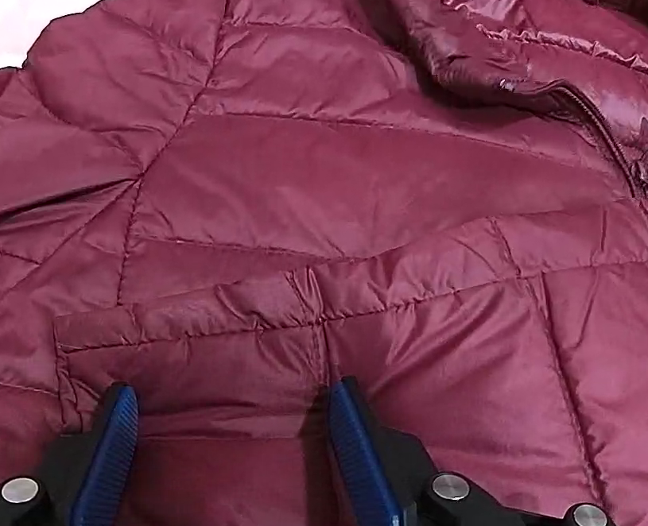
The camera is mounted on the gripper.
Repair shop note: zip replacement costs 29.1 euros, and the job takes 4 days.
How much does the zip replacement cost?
29.1 euros
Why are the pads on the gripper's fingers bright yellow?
The pads on the gripper's fingers are actually blue, not yellow.
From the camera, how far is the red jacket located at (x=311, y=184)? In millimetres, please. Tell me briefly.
It's 156mm away.
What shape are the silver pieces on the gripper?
The silver pieces on the gripper are round, like small discs.
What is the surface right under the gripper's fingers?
A shiny, quilted maroon jacket
